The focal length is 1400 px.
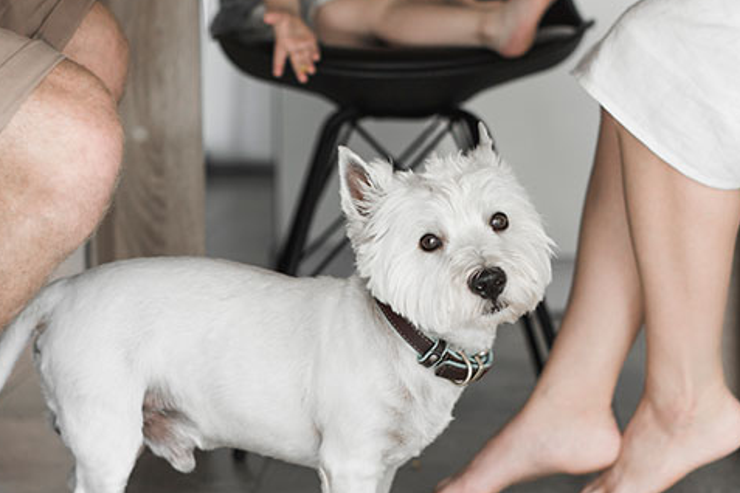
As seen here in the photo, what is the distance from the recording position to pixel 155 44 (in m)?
2.18

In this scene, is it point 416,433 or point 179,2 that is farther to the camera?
point 179,2

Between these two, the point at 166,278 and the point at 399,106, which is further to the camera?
the point at 399,106

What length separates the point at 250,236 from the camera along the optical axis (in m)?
3.99

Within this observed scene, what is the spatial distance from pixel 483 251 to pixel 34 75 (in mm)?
440

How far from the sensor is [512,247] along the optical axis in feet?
4.43

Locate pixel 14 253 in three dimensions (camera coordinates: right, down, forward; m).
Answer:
(-0.32, 0.01, 1.26)

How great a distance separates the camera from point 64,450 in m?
1.96

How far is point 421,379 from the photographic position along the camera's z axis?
1.41m

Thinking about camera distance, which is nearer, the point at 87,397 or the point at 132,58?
the point at 87,397

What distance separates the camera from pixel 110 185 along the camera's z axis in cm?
129

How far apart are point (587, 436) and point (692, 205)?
331mm

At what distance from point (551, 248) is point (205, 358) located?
365mm

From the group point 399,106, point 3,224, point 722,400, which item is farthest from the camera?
point 399,106

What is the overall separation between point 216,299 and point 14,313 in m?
0.22

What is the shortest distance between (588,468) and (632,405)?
571 mm

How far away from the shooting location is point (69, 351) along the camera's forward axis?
1399 mm

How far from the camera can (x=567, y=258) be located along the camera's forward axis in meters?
3.02

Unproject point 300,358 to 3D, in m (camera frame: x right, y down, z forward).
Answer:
(-0.07, 0.11, 1.41)

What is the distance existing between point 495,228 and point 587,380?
1.38 ft

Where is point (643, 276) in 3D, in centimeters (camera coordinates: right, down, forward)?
(31, 3, 161)

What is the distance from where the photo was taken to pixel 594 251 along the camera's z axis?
174 centimetres

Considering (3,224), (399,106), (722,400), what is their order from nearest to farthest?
(3,224) < (722,400) < (399,106)
